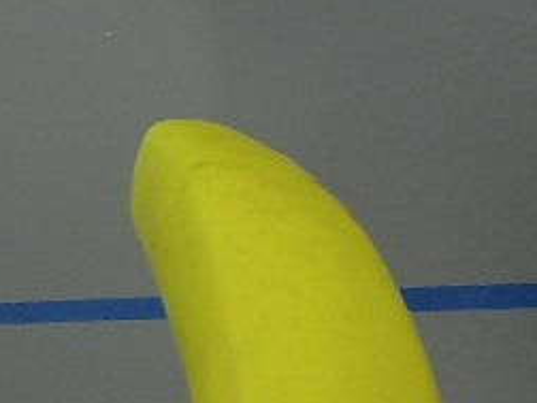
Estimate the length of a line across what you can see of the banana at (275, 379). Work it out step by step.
True size ~ 3.4 cm
Endpoints: (191, 395), (425, 353)
Size in the image = sqrt((425 - 191)**2 + (395 - 353)**2) = 238 px
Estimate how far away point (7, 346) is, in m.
0.459
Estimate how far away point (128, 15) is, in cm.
44.6
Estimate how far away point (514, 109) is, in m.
0.394
